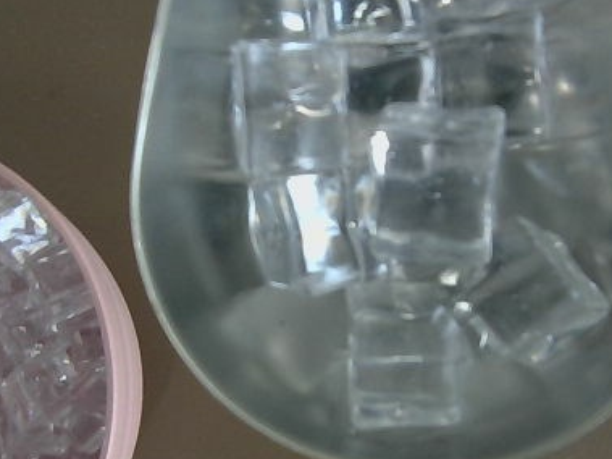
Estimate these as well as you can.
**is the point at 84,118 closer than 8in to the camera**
nope

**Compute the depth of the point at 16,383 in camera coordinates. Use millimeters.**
It's roughly 312mm from the lens.

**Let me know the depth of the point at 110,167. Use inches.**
It's about 15.2in away.

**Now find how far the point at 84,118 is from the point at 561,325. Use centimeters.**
I get 31.9cm.

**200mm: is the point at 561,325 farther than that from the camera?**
nope

